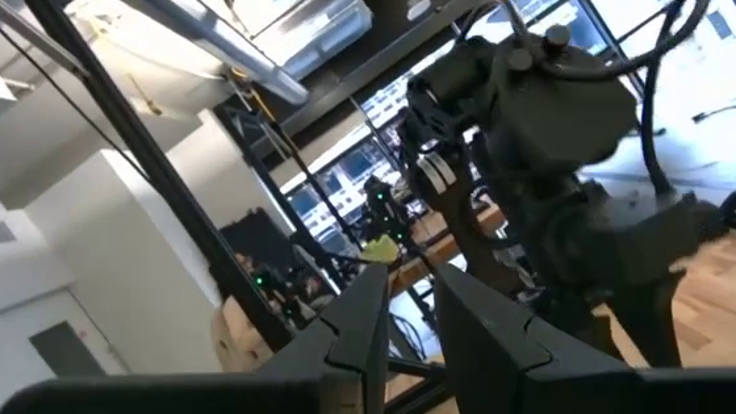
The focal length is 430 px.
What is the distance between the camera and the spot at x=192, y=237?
It's about 0.75 m away.
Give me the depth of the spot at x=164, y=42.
Looks like 3.25 m.
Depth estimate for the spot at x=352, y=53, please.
Looks like 4.40 m.
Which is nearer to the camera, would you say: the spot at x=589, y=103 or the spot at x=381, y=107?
Should be the spot at x=589, y=103.
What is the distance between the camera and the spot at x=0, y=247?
3.54 m, roughly.
